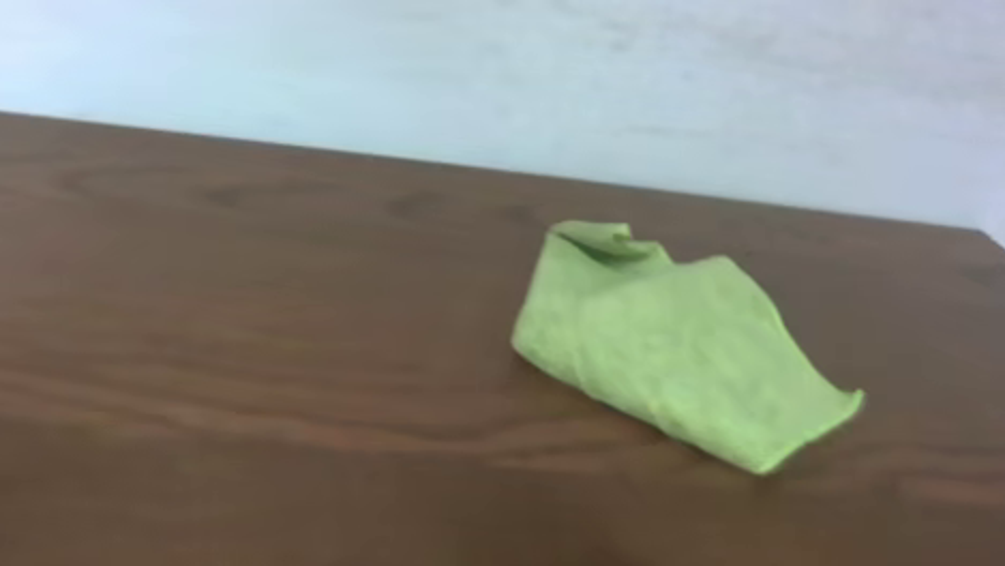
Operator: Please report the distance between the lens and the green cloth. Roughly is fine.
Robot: Approx. 40 cm.
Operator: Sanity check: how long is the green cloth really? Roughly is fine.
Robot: Approx. 21 cm.
